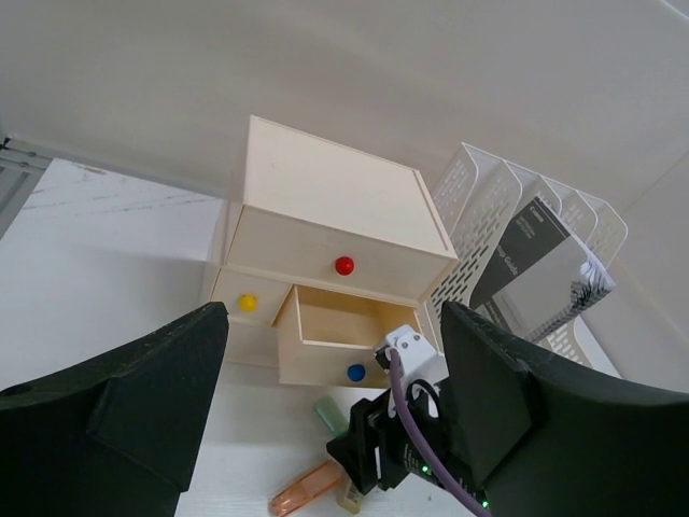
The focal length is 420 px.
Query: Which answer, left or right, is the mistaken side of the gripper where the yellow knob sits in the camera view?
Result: right
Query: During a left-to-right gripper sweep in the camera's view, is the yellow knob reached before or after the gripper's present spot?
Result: before
